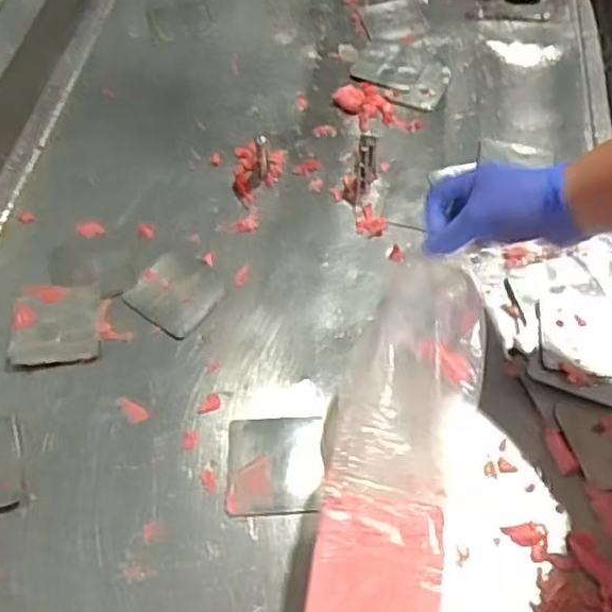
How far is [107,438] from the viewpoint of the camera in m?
0.629

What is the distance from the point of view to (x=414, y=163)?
0.791 metres

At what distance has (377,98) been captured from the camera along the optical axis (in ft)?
2.763

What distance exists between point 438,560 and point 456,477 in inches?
5.23

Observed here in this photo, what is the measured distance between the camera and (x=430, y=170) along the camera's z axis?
2.577 feet

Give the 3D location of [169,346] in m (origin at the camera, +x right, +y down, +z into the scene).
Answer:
(-0.131, 0.039, 0.678)

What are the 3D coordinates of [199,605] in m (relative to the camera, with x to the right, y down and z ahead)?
(-0.083, 0.232, 0.554)

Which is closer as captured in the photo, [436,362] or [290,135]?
[436,362]

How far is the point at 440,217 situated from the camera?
0.583 metres

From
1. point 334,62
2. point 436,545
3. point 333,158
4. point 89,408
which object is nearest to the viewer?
point 436,545

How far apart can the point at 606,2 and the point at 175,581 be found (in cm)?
88.7

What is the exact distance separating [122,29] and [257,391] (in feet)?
1.808

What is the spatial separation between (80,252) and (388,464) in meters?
0.406

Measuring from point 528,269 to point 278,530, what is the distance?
34.6 centimetres

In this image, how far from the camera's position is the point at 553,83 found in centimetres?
85.1

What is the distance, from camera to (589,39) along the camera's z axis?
889 millimetres

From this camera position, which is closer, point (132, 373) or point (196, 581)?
point (196, 581)

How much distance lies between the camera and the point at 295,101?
0.847m

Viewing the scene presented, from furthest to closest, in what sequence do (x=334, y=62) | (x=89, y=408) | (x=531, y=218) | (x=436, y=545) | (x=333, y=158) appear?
(x=334, y=62), (x=333, y=158), (x=89, y=408), (x=531, y=218), (x=436, y=545)

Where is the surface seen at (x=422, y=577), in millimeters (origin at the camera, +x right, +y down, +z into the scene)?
(77, 180, 468)

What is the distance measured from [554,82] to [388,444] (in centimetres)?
55.7

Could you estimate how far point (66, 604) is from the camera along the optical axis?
0.556 m

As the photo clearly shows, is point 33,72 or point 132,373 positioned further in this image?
point 33,72
